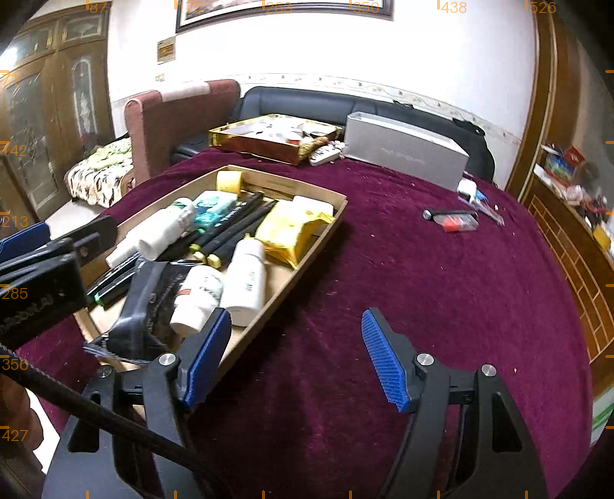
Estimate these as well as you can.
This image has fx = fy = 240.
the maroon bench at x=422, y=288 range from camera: 234 millimeters.
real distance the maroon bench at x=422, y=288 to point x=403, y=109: 1468 millimeters.
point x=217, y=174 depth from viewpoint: 338 millimeters.
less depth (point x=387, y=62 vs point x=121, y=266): Point x=121, y=266.
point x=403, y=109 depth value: 1201 millimeters.
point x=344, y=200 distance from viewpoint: 287 millimeters.
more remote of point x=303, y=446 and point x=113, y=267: Point x=113, y=267.
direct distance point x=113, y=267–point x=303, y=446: 250 millimeters.
